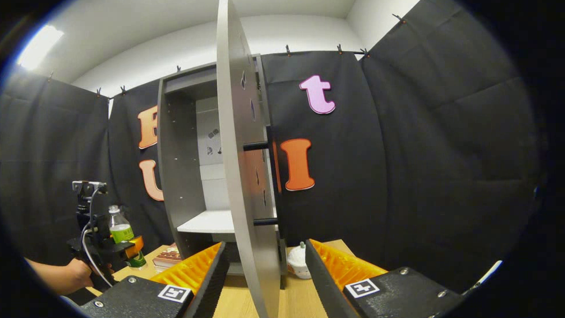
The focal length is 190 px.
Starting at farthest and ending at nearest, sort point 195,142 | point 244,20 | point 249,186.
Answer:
1. point 244,20
2. point 195,142
3. point 249,186

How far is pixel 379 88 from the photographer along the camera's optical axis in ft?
3.133

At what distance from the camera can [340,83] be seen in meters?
1.005

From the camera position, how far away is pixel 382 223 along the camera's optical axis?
0.939 meters

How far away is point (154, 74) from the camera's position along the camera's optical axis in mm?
1056

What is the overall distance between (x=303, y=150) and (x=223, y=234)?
63.7 cm

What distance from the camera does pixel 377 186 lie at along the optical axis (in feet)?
3.127

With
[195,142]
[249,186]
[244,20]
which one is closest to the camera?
[249,186]

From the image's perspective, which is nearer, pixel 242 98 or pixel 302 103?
pixel 242 98

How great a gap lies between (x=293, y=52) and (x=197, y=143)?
0.869 meters

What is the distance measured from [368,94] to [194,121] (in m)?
0.998

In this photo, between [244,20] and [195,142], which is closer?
[195,142]

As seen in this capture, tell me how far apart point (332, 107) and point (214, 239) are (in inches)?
40.19

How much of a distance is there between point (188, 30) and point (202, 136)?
137.9 centimetres

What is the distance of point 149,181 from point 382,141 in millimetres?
1409

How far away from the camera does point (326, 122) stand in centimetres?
99.0

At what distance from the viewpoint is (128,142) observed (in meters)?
0.892

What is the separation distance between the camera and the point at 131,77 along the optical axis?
1015 mm

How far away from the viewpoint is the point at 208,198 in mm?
813

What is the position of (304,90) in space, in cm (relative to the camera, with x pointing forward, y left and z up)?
(99.8, -13.5, 44.7)

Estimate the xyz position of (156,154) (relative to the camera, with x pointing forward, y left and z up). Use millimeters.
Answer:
(914, 741, 32)

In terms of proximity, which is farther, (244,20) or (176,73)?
(244,20)

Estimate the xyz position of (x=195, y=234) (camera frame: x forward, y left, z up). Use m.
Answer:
(0.640, 0.348, -0.352)
